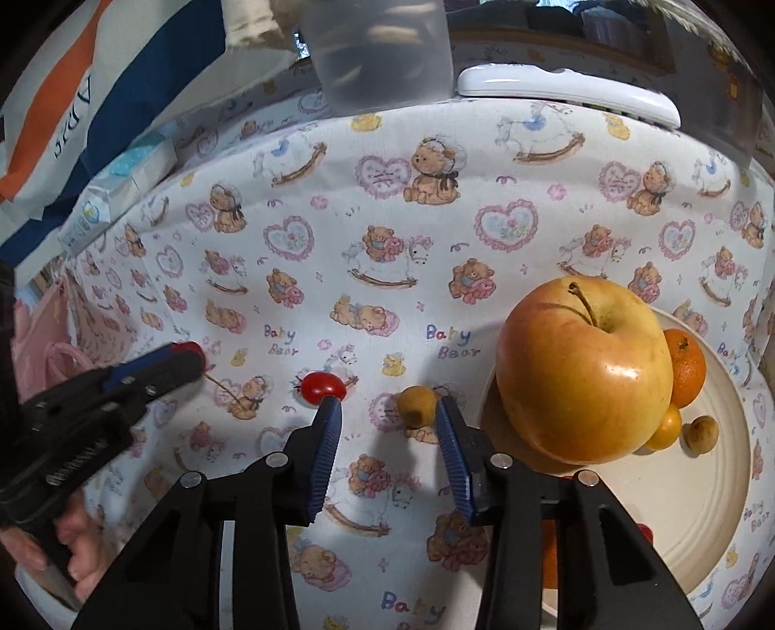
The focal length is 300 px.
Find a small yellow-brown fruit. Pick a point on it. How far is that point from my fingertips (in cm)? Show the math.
Where the fingertips would meet: at (390, 408), depth ~ 12.9 cm
Small yellow-brown fruit: at (417, 406), depth ~ 15.3 cm
Forward = object depth - fingertip depth = 15.3 - 12.9 = 2.4 cm
Right of the fingertips ~ 1.5 cm
Down from the fingertips ~ 0.6 cm
Distance = sqrt(forward**2 + right**2 + down**2) = sqrt(2.4**2 + 1.5**2 + 0.6**2) = 2.9 cm
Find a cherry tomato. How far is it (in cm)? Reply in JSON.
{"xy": [323, 385], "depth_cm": 17.2}
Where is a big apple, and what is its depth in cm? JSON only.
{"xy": [581, 373], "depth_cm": 8.5}
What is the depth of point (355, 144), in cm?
12.9
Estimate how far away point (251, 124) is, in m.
0.207
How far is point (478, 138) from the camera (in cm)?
11.8
